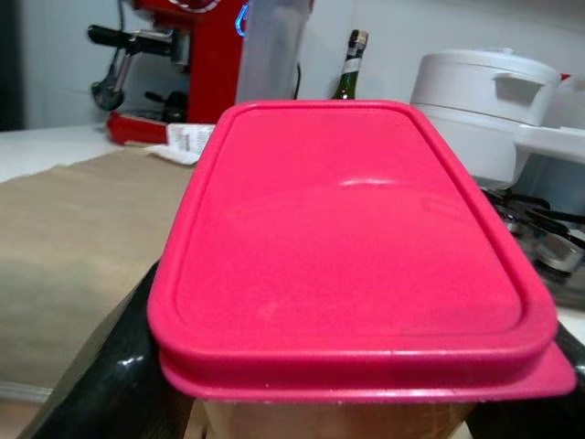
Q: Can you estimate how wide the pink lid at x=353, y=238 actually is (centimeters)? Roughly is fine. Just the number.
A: 6
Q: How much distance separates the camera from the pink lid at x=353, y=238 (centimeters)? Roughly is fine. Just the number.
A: 7
